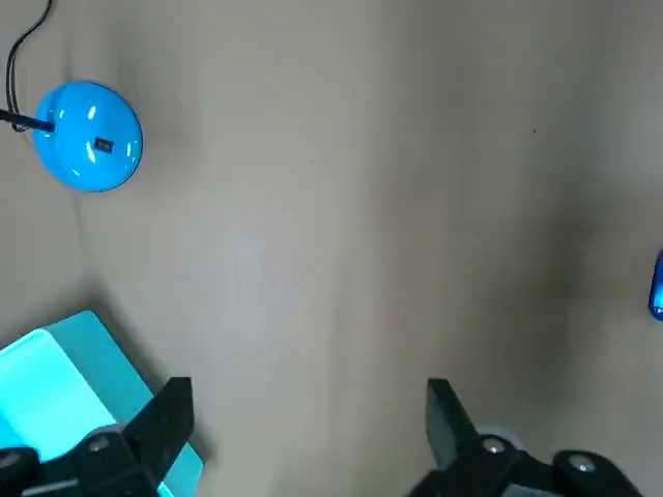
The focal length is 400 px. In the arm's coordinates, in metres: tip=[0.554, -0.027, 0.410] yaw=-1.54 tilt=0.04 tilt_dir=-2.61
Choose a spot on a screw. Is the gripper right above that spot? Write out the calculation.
Screw: at (578, 461)
Where the gripper would land: (326, 241)
Gap right in the image ≈ 0.063 m
Gap up in the image ≈ 0.015 m, after correcting for the viewing angle (in raw pixels, the point is below the landing spot)
Image right, in the arm's axes = (cos(yaw), sin(yaw)) = (cos(-1.54), sin(-1.54)) = (0.031, -1.000)
Image up, in the arm's axes = (-sin(yaw), cos(yaw)) = (1.000, 0.031)
Move = gap right × image right + gap up × image up = 0.063 × (0.031, -1.000) + 0.015 × (1.000, 0.031) = (0.017, -0.063) m
New position = tip + move = (0.554, -0.027) + (0.017, -0.063) = (0.571, -0.090) m
Length of the move = √(0.017² + (-0.063)²) = 0.065 m
Lined up (within 0.02 m)? 0.065 ≥ 0.02, so no
